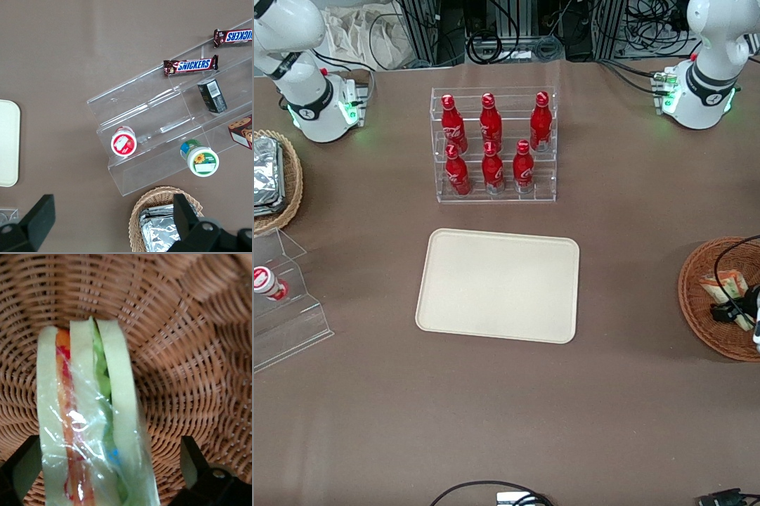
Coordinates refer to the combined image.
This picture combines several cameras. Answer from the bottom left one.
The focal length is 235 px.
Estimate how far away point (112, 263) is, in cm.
13.3
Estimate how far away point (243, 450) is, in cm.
16.1
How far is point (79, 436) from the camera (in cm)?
11.1
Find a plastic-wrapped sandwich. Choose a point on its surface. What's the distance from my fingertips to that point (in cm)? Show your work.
Where the fingertips would meet: at (113, 439), depth ≈ 16.3 cm
Plastic-wrapped sandwich: at (90, 416), depth ≈ 11.4 cm
Ahead = object depth − fingertip depth = 11.4 − 16.3 = -4.9 cm
Right of the fingertips ≈ -0.8 cm
Down from the fingertips ≈ -2.7 cm
Straight-line distance = √(ahead² + right² + down²) = √((-4.9)² + (-0.8)² + (-2.7)²) = 5.7 cm
